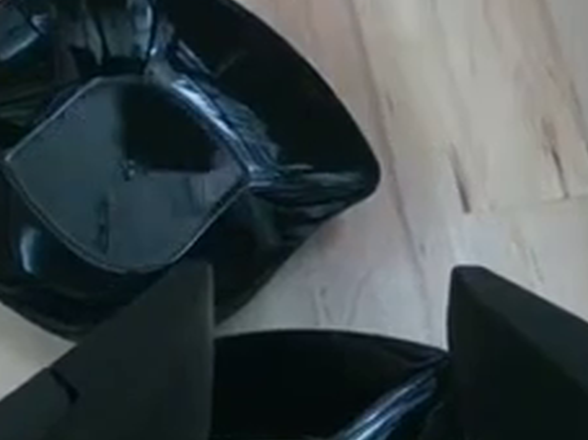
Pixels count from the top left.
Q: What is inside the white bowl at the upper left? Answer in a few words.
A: The bowl is black, and it's empty.
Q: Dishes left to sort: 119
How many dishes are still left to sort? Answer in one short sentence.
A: There are 119 dishes left to sort.
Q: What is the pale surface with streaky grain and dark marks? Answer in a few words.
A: A light wood surface.
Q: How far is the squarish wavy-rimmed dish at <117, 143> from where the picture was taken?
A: 18.1 cm or so.
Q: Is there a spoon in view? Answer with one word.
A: No
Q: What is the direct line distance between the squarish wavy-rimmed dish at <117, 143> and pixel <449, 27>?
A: 9.9 cm or so.
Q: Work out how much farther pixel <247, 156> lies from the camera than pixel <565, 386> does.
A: Just about 10.6 cm.
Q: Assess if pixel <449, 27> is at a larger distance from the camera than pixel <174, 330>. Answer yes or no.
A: Yes.
